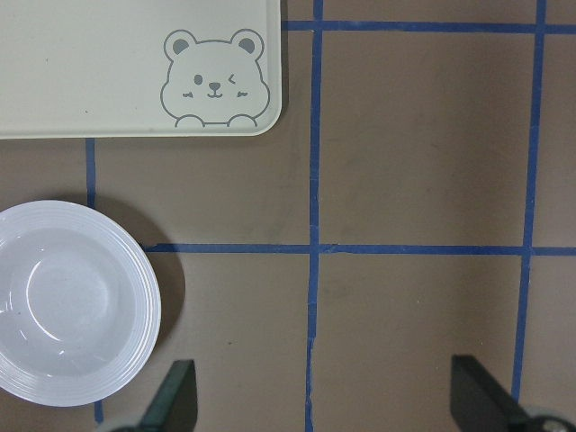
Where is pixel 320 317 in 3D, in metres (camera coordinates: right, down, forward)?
(0.035, 0.115, 0.475)

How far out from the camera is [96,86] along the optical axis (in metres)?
0.444

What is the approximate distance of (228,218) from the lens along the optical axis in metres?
0.462

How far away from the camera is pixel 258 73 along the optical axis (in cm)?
44.3

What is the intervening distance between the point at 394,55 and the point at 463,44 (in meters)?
0.073

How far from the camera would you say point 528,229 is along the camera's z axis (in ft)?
1.520

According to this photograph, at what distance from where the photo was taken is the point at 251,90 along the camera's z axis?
0.445m

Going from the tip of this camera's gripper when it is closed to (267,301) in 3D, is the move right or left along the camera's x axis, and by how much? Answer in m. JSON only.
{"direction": "left", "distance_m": 0.037}

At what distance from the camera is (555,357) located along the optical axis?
1.577 feet

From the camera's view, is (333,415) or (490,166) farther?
(333,415)

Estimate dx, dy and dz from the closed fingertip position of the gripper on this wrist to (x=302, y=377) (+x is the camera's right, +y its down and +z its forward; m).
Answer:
(0.003, 0.129, 0.324)

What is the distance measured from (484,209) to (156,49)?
15.49 inches

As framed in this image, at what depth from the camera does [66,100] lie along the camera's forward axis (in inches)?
17.53

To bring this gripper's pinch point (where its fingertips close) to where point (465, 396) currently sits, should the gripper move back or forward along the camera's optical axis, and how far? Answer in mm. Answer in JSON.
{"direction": "back", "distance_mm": 26}

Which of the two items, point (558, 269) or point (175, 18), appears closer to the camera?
point (175, 18)

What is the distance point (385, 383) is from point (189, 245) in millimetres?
276

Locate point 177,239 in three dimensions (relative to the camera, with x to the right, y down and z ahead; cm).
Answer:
(-12.4, 2.6, 46.5)

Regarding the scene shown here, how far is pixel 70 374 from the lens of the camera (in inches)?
18.13

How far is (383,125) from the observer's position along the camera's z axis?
45.1cm

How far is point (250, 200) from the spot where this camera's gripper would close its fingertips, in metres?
0.314

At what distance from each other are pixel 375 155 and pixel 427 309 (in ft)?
0.603

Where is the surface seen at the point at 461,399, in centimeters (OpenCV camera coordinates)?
(5.6, 6.0, 13.7)

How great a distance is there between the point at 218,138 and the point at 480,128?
0.282 m

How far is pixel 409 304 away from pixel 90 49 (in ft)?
1.451
